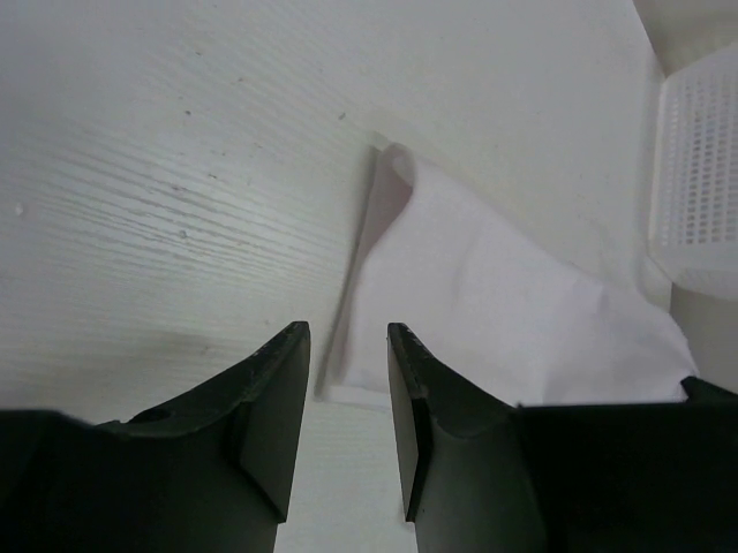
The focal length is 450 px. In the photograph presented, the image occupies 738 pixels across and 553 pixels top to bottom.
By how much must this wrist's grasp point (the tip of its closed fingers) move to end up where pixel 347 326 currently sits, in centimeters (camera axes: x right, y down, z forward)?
(-0.2, 0.5, 7.8)

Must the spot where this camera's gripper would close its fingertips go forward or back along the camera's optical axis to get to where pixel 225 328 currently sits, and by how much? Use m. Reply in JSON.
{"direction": "forward", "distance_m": 0.032}

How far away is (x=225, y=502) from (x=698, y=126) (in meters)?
0.73

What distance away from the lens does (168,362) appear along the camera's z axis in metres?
0.17

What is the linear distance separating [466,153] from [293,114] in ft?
0.46

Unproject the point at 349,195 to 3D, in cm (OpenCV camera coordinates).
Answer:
(-0.5, -4.4, 22.7)

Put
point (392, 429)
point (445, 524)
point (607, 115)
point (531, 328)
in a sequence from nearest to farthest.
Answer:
point (445, 524) < point (392, 429) < point (531, 328) < point (607, 115)

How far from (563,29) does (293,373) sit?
0.42 metres

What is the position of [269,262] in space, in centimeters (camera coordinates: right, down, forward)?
(-4.0, -0.9, 19.5)

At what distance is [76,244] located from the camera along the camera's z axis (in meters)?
0.14

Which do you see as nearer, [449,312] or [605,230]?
[449,312]

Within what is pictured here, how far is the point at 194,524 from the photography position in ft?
0.20

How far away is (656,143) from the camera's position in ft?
2.04

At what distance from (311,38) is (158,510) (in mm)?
210

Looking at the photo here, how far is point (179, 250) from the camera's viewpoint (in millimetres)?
168

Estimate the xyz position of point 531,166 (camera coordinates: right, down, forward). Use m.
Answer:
(0.137, -0.094, 0.360)

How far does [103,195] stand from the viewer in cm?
15.0

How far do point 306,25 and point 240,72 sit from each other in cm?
4.5

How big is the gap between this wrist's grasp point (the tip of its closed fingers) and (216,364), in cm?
6.3

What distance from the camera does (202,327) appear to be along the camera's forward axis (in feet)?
0.57

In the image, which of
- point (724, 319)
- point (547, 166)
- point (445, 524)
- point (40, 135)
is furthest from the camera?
point (724, 319)

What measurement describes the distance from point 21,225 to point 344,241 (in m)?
0.13

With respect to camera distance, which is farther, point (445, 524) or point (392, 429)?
point (392, 429)

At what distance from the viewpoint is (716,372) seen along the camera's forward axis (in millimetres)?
694

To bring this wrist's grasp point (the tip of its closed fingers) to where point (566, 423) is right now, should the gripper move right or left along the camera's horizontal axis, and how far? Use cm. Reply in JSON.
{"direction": "right", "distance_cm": 2.0}

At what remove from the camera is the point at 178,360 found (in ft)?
0.55

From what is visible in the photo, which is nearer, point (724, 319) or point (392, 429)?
point (392, 429)
